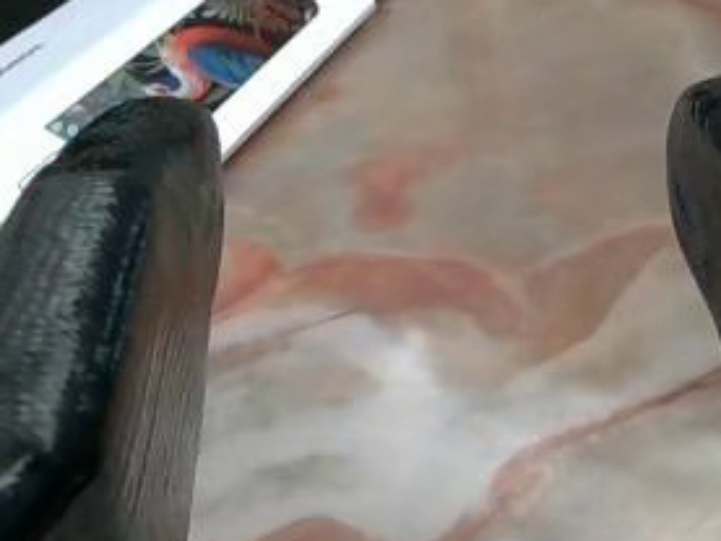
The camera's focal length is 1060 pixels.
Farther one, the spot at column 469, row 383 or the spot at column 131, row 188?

The spot at column 469, row 383 is further.

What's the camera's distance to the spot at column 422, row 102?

34.5 centimeters, roughly.

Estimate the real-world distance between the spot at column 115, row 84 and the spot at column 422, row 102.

Approximately 9.9 centimeters.

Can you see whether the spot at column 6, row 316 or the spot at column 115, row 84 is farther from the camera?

The spot at column 115, row 84 is further away.

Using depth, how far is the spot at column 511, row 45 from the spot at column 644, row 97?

Somewhere around 6.4 centimeters.

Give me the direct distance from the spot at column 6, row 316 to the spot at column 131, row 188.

approx 1.4 centimeters

